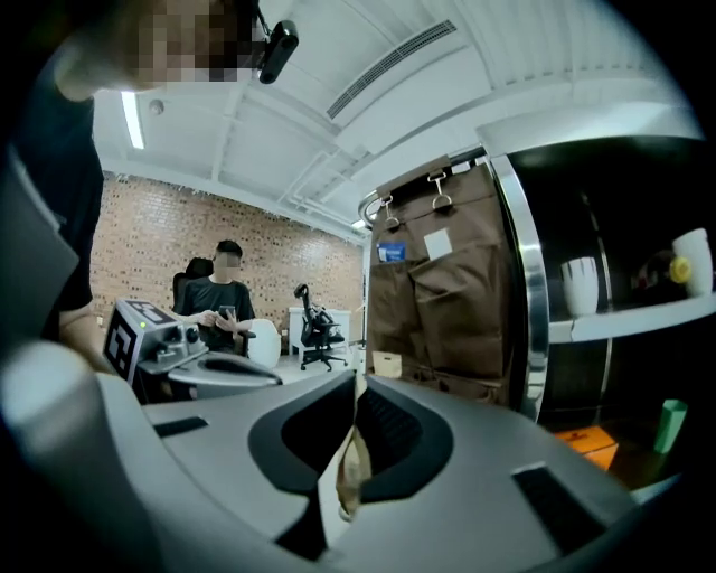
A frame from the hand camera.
Q1. I need to know: is the surface at [344, 204] over 510 centimetres from the camera?
(A) No (B) Yes
A1. A

Q2. Find the depth of the surface at [331, 331].
(A) 44.5 centimetres (B) 213.5 centimetres (C) 97.5 centimetres (D) 20.3 centimetres
A2. B

Q3. From where this photo was taken, how far away is the surface at [487, 296]?
(A) 16.3 centimetres (B) 30.4 centimetres
A3. A

Q4. I'd like to know which is nearer the camera: the surface at [506, 236] or the surface at [308, 146].
(A) the surface at [506, 236] (B) the surface at [308, 146]
A4. A

Q5. Range to the surface at [454, 294]?
(A) 87.8 centimetres (B) 40.0 centimetres (C) 18.3 centimetres (D) 192.3 centimetres
A5. C

Q6. Tell me how far into the scene the surface at [458, 283] sits, measured from the camera.
(A) 32.7 centimetres (B) 18.0 centimetres
A6. B

